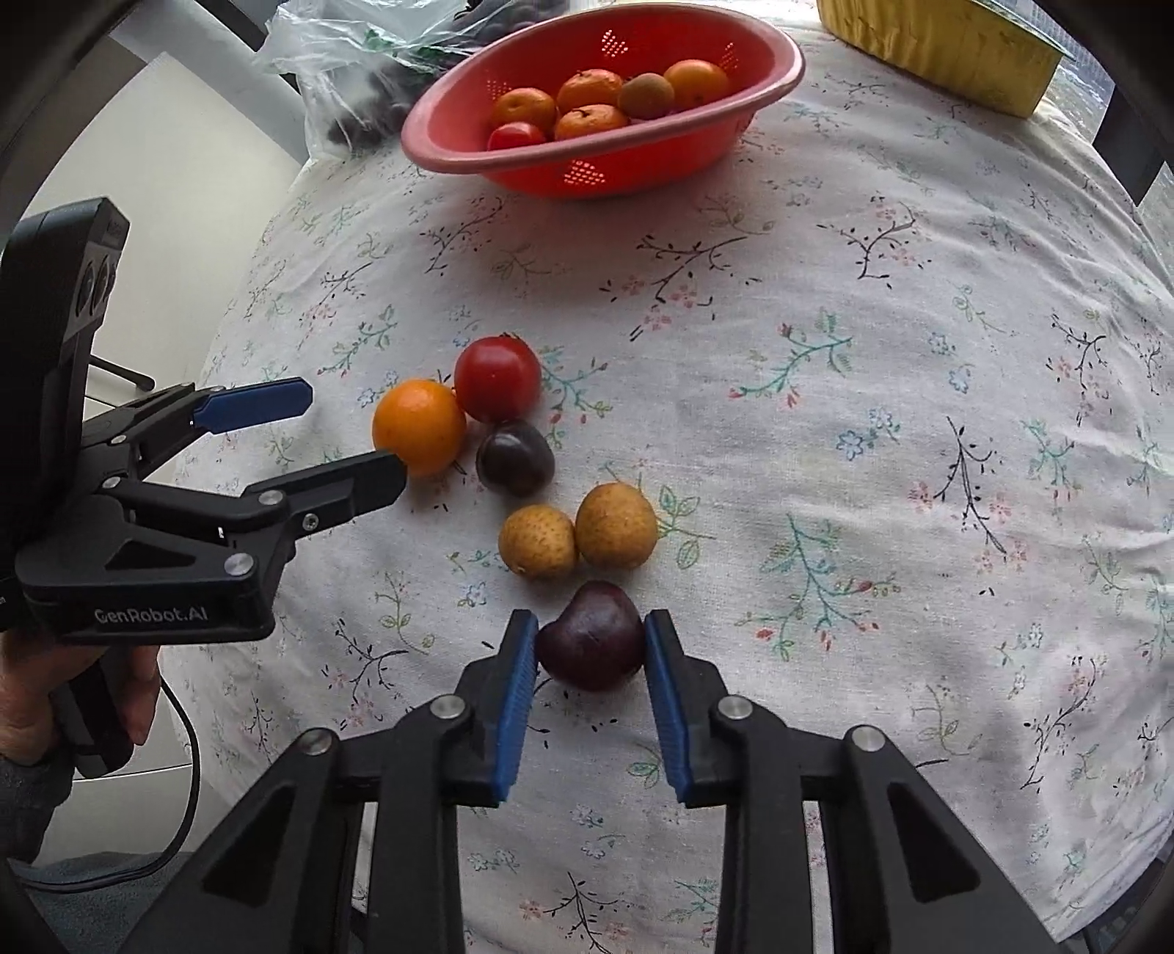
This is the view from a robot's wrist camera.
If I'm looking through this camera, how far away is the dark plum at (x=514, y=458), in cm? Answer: 13.8 cm.
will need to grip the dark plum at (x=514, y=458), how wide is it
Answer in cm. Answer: 2.5 cm.
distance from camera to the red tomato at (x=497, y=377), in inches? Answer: 5.7 in.
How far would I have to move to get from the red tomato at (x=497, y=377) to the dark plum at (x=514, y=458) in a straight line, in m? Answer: 0.030 m.
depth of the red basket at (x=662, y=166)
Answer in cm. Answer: 13.9 cm.
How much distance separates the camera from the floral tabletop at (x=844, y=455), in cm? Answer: 12.8 cm.
